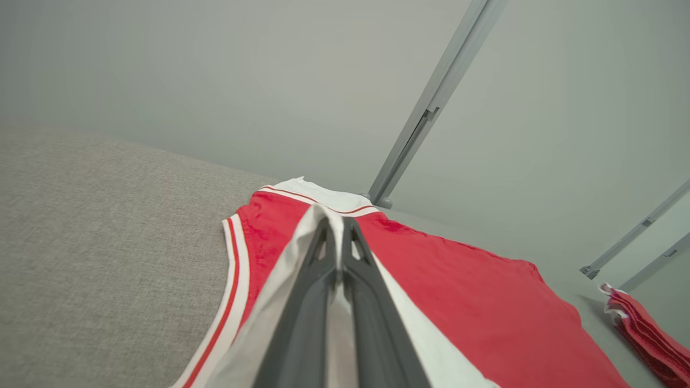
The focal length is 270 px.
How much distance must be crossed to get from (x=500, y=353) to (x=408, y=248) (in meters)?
0.131

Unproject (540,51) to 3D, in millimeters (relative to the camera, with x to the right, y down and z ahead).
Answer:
(422, -289, 552)

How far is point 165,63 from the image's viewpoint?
0.461 m

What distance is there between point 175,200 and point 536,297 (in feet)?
1.428

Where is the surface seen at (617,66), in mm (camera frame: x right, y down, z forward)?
(636, -280, 582)

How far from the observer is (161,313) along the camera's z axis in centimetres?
15.9

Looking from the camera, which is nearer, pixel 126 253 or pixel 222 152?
pixel 126 253

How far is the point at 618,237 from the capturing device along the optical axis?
94.0 centimetres

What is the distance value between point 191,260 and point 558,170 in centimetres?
90.3

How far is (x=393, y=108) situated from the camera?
0.579m

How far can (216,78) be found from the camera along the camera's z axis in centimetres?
48.9

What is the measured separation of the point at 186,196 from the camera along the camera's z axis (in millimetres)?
257

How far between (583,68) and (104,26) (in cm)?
95.0

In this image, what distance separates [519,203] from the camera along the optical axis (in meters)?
0.790

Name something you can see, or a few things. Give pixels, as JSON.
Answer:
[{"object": "white cloth", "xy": [302, 253]}]

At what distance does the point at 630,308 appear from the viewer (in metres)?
0.351

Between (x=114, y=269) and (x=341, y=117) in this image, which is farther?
(x=341, y=117)

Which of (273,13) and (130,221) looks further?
(273,13)
